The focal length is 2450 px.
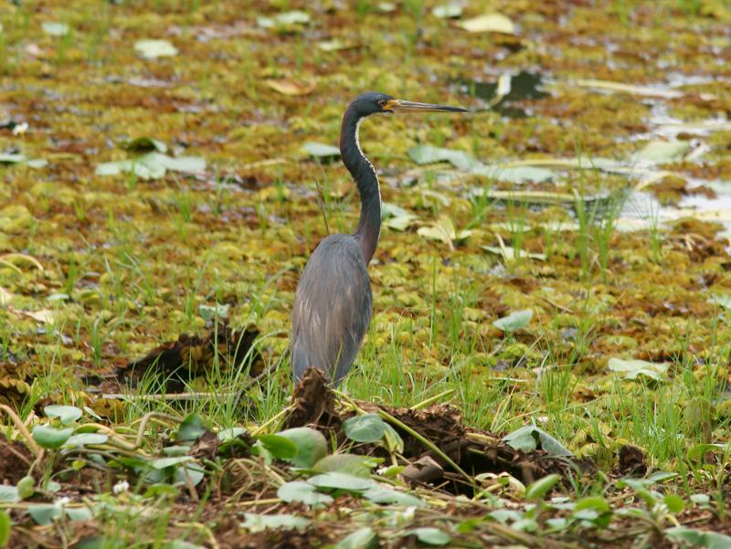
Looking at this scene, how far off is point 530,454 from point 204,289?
538 centimetres

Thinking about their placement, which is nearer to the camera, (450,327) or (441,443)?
(441,443)

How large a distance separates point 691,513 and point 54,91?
11.9 m

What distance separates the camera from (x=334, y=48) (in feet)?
67.2

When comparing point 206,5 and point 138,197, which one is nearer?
point 138,197

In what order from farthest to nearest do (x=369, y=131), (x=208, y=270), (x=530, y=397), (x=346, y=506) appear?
(x=369, y=131)
(x=208, y=270)
(x=530, y=397)
(x=346, y=506)

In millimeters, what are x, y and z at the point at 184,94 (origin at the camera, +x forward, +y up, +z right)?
(18594, 1368, -1379)

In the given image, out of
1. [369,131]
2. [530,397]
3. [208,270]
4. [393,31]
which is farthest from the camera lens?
[393,31]

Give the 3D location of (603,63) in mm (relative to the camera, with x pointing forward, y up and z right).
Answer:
(20750, 1791, 2019)

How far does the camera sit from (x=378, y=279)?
13.5 m

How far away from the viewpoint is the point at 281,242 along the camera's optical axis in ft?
47.1

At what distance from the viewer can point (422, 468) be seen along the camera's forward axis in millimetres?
7453

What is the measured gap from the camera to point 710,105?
62.5 feet

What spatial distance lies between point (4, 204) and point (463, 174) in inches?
131

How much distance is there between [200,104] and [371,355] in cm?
748

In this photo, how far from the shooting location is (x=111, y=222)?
46.4 ft

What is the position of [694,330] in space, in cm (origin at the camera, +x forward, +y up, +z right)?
(1259, -29, 169)

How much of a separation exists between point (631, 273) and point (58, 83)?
6274mm

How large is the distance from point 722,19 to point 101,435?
657 inches

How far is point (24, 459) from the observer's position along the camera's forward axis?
7.05 metres

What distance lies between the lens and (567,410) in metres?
10.4

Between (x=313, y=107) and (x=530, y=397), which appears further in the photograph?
(x=313, y=107)

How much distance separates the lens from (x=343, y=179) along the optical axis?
15961 millimetres
